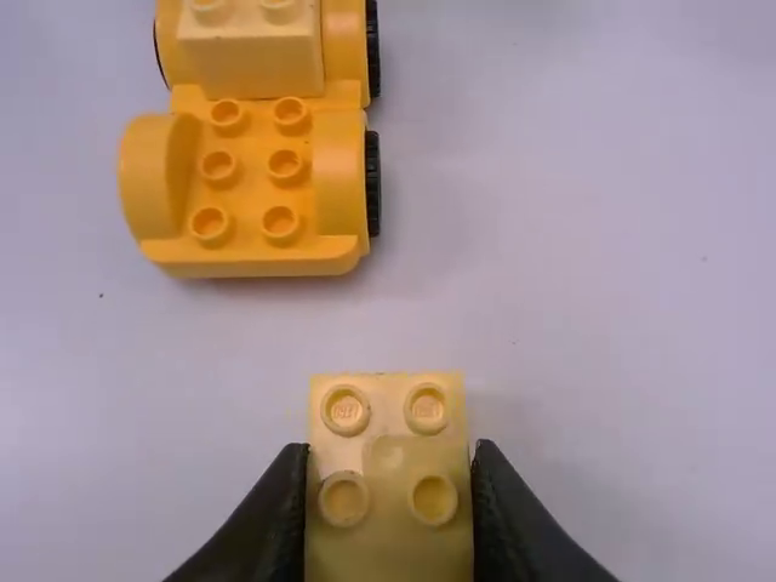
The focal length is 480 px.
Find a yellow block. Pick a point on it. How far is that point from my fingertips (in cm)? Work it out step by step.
Where the fingertips would meet: pixel (393, 471), depth ≈ 9.5 cm
Yellow block: pixel (238, 188), depth ≈ 11.3 cm
Ahead = object depth - fingertip depth = 11.3 - 9.5 = 1.8 cm
Right of the fingertips ≈ -3.7 cm
Down from the fingertips ≈ -6.1 cm
Straight-line distance = √(ahead² + right² + down²) = √(1.8² + (-3.7)² + (-6.1)²) = 7.4 cm
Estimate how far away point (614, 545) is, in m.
0.102
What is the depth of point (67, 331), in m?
0.122
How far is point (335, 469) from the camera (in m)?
0.089
